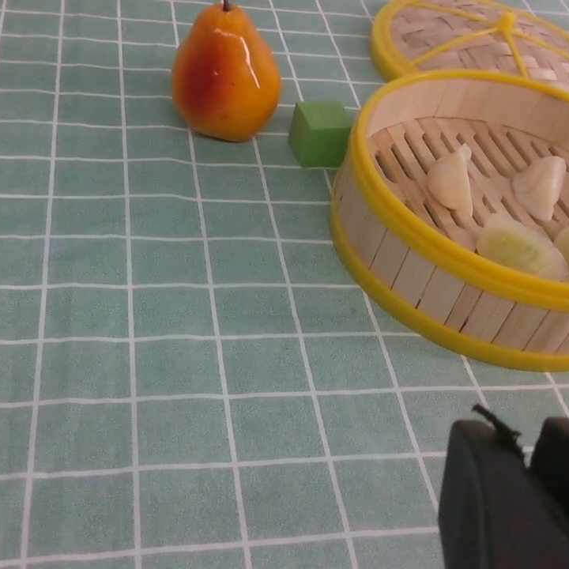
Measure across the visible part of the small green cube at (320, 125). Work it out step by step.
True span ≈ 4.7 cm
Endpoints: (319, 166), (321, 101)
Span in the image = √((321 - 319)² + (166 - 101)²) = 65 px
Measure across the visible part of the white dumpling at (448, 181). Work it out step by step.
True span ≈ 2.6 cm
Endpoints: (427, 182), (469, 181)
Span in the image = √((469 - 427)² + (182 - 181)²) = 42 px
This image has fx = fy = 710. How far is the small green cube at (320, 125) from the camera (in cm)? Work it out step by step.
Distance from the camera = focal length × true span / span in the image = 710 × 4.7 / 65 = 51.3 cm
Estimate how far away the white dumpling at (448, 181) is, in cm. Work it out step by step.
Distance from the camera = focal length × true span / span in the image = 710 × 2.6 / 42 = 44.0 cm
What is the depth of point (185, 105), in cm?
50.1
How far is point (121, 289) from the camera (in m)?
0.41
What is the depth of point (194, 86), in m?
0.49
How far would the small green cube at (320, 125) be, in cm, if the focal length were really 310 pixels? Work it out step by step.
Distance from the camera = focal length × true span / span in the image = 310 × 4.7 / 65 = 22.4 cm
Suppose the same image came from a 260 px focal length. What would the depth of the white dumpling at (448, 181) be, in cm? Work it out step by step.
Distance from the camera = focal length × true span / span in the image = 260 × 2.6 / 42 = 16.1 cm
